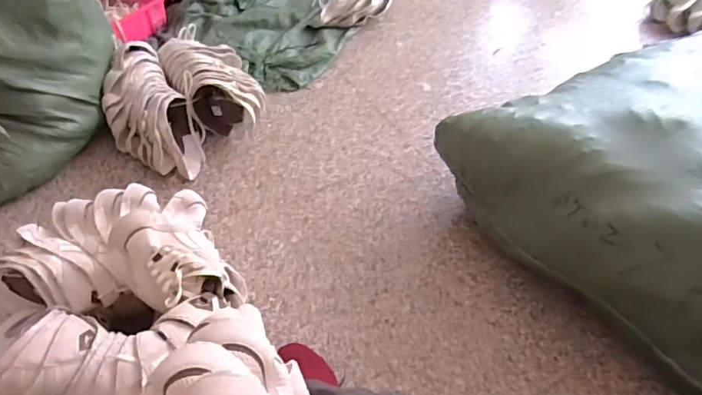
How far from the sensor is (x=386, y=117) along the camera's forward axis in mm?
1405

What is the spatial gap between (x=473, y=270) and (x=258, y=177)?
54.1 cm

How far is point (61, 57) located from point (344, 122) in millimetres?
711

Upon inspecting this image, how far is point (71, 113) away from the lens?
3.683ft

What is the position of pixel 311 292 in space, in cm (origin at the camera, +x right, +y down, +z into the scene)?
(-8.4, 19.5, 102.6)

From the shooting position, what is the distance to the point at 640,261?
867mm

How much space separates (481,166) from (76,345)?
2.548 feet

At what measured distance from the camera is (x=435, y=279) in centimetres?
107.3

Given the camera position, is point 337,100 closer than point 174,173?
No

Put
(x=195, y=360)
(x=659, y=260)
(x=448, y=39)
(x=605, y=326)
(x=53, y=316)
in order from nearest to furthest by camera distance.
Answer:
(x=195, y=360) → (x=53, y=316) → (x=659, y=260) → (x=605, y=326) → (x=448, y=39)

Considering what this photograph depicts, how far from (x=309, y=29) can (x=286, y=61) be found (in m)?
0.19

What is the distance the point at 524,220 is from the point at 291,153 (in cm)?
58.2

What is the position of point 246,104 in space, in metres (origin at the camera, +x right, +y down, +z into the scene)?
(-0.259, -0.228, 1.208)

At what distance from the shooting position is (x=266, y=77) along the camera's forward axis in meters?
1.45

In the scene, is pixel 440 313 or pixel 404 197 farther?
pixel 404 197

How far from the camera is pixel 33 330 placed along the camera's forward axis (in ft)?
2.19

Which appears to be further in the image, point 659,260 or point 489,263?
point 489,263

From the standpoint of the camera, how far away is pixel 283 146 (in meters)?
1.29

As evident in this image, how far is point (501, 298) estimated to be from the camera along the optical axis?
1060 millimetres

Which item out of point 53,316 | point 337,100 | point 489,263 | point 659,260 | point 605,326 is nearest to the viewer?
point 53,316

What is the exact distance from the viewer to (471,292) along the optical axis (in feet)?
3.47

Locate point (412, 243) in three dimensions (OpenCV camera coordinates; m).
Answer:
(0.133, 0.103, 1.133)

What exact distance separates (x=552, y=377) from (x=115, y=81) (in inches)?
45.62
